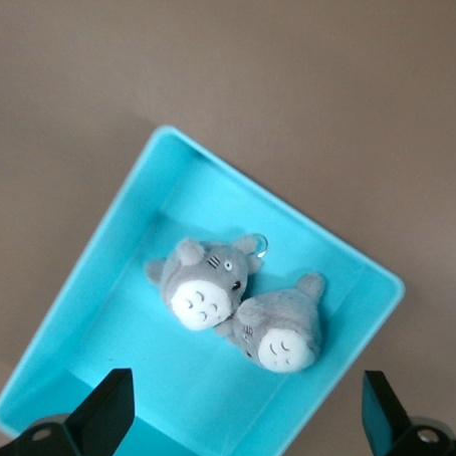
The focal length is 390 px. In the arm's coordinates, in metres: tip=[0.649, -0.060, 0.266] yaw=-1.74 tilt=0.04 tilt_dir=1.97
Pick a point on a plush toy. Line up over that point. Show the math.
Plush toy: at (274, 326)
Spot straight below the gripper: (272, 275)
Offset right in the picture ~ 0.005 m
Offset up in the picture ~ -0.034 m
Picture right, in the arm's axes = (cos(yaw), sin(yaw)) = (cos(-1.74), sin(-1.74)) = (-0.168, -0.986)
Picture up, in the arm's axes = (-sin(yaw), cos(yaw)) = (0.986, -0.168)
Move = offset right * picture right + offset up * picture up = 0.005 * (-0.168, -0.986) + (-0.034) * (0.986, -0.168) = (-0.034, 0.001) m
New position = tip + move = (0.649, -0.060) + (-0.034, 0.001) = (0.615, -0.059) m
Length of the move = sqrt((-0.034)**2 + 0.001**2) = 0.034 m
Lined up to begin with (within 0.02 m)? 0.034 >= 0.02, so no
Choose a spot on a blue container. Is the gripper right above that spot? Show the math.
Blue container: at (219, 417)
Spot straight below the gripper: (272, 275)
Offset right in the picture ~ -0.065 m
Offset up in the picture ~ -0.169 m
Picture right, in the arm's axes = (cos(yaw), sin(yaw)) = (cos(-1.74), sin(-1.74)) = (-0.168, -0.986)
Picture up, in the arm's axes = (-sin(yaw), cos(yaw)) = (0.986, -0.168)
Move = offset right * picture right + offset up * picture up = -0.065 * (-0.168, -0.986) + (-0.169) * (0.986, -0.168) = (-0.156, 0.092) m
New position = tip + move = (0.649, -0.060) + (-0.156, 0.092) = (0.493, 0.032) m
Length of the move = sqrt((-0.156)**2 + 0.092**2) = 0.181 m
Lined up (within 0.02 m)? 0.181 >= 0.02, so no
